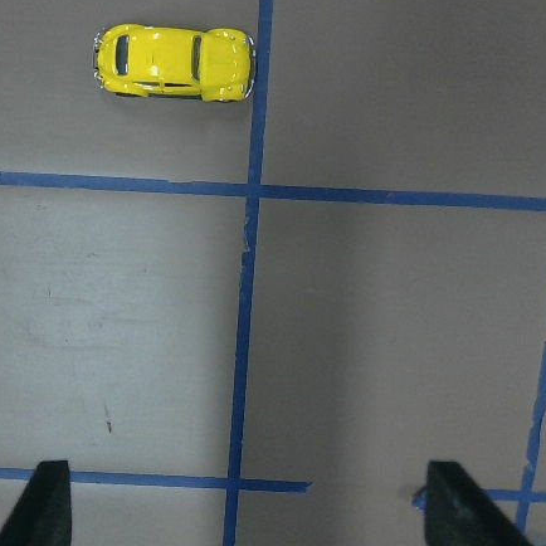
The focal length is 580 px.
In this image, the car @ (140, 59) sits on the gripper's left.
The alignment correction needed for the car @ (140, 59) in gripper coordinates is 5.4 cm left and 16.9 cm up.
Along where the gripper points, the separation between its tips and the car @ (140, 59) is 25.2 cm.
